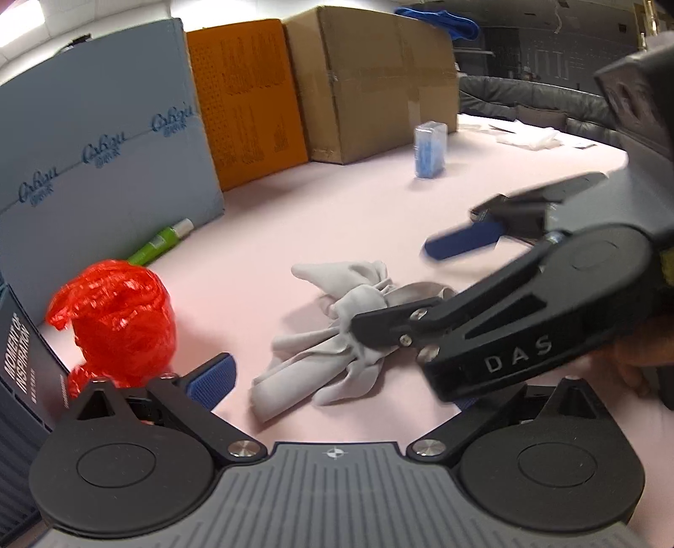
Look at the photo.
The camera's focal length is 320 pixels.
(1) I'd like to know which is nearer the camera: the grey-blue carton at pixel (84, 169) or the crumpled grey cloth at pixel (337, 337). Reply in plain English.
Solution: Between the grey-blue carton at pixel (84, 169) and the crumpled grey cloth at pixel (337, 337), the lens is nearest to the crumpled grey cloth.
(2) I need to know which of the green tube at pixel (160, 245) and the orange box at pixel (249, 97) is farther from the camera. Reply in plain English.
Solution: Comparing the green tube at pixel (160, 245) with the orange box at pixel (249, 97), the object at greater depth is the orange box.
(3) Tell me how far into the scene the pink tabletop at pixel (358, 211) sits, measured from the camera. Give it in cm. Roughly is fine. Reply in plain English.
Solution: The pink tabletop at pixel (358, 211) appears at a camera distance of 33 centimeters.
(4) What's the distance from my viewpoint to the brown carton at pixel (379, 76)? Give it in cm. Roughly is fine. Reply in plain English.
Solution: Seen from the camera, the brown carton at pixel (379, 76) lies at a depth of 46 centimeters.
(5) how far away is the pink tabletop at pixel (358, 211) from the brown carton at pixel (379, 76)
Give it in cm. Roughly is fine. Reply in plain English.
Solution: The brown carton at pixel (379, 76) and the pink tabletop at pixel (358, 211) sit about 31 centimeters from each other.
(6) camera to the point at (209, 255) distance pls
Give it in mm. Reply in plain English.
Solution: The point at (209, 255) has a depth from the camera of 295 millimeters.
